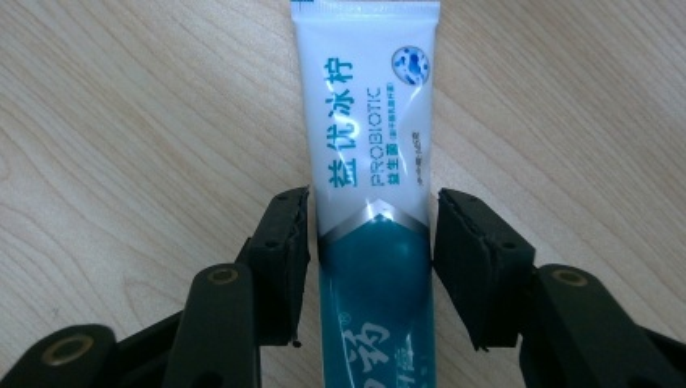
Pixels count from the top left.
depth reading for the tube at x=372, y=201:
90 millimetres.
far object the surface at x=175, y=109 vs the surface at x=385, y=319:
The surface at x=175, y=109.
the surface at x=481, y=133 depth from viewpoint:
117 millimetres.
